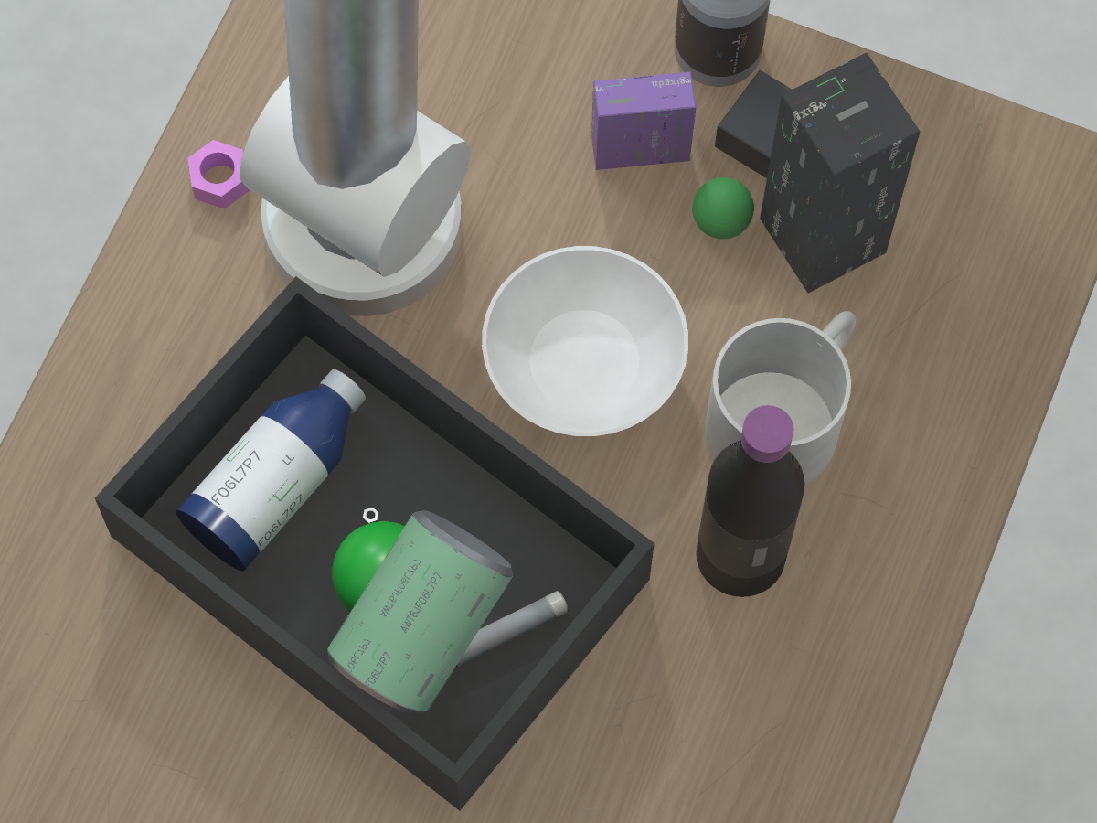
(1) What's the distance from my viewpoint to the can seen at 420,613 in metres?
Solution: 1.73 metres
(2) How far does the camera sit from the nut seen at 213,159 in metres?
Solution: 1.97 metres
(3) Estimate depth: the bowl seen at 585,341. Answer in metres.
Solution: 1.92 metres
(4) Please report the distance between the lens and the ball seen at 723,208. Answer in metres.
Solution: 1.92 metres
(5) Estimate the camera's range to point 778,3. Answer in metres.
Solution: 3.04 metres
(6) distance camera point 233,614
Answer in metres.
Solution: 1.80 metres
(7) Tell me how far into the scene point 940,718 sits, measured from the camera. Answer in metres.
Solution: 2.75 metres
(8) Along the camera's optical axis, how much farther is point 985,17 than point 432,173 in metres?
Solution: 1.21 metres
